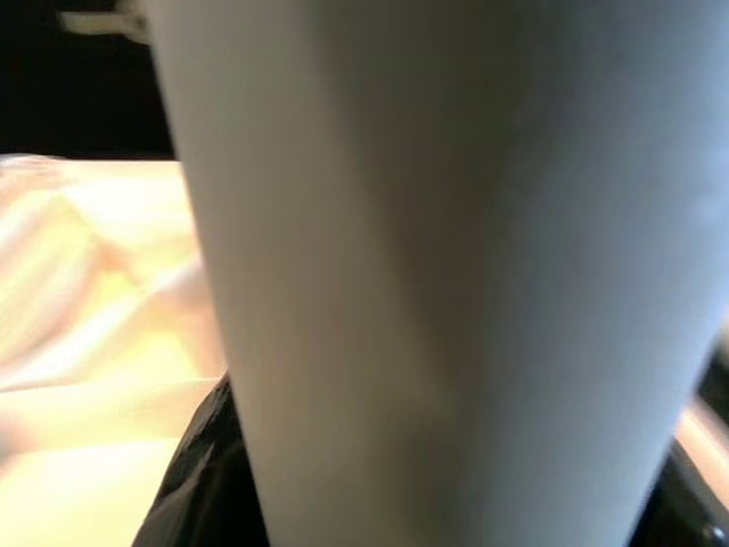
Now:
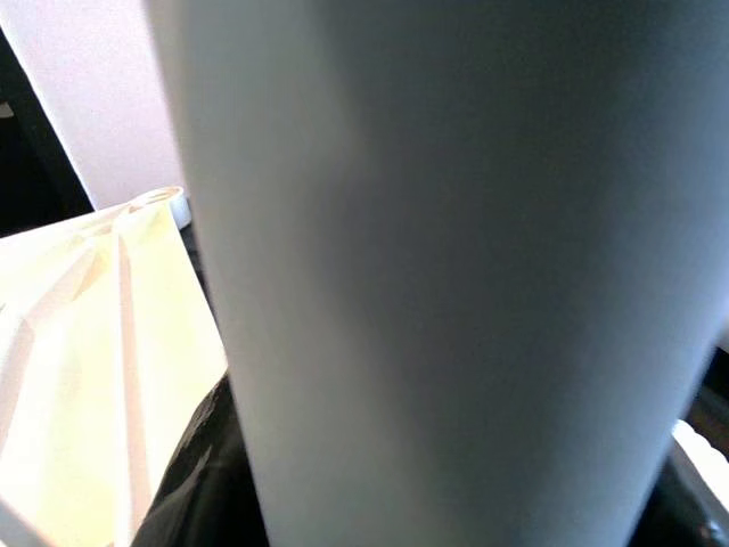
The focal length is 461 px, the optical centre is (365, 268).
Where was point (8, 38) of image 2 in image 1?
out of view
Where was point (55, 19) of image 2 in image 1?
out of view
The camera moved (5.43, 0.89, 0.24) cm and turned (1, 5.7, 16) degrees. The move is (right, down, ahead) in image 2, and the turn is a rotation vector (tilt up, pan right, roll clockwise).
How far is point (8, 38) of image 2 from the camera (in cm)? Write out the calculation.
Same point in image 1: out of view, so can't triangulate
Estimated depth: about 51.0 cm
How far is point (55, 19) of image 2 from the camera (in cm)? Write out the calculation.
Same point in image 1: out of view, so can't triangulate
Estimated depth: about 51.1 cm
